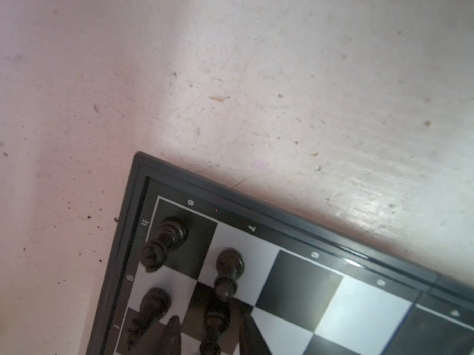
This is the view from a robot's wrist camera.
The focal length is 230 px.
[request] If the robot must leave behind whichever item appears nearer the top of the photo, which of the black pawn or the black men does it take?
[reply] the black pawn
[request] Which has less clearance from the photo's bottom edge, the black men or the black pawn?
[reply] the black pawn
